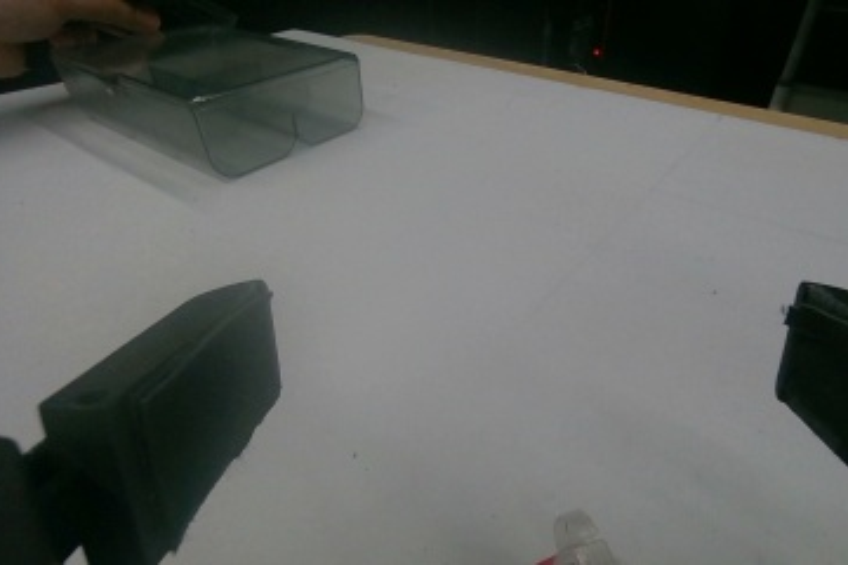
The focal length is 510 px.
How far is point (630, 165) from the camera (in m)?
0.320
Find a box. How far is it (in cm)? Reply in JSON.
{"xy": [224, 97], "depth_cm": 28.8}
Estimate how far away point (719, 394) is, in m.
0.176
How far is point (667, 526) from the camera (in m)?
0.139
